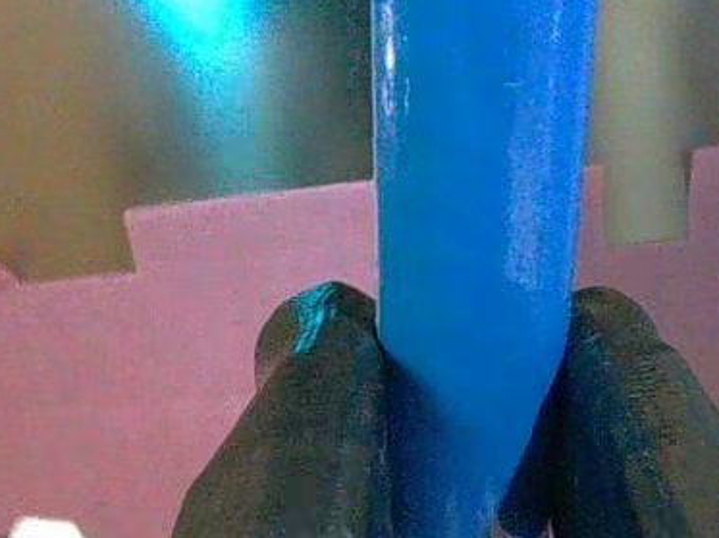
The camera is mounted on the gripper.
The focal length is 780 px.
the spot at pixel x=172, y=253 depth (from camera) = 17 inches
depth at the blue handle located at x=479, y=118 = 3 inches
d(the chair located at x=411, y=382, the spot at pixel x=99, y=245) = not in view
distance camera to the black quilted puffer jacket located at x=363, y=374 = not in the image
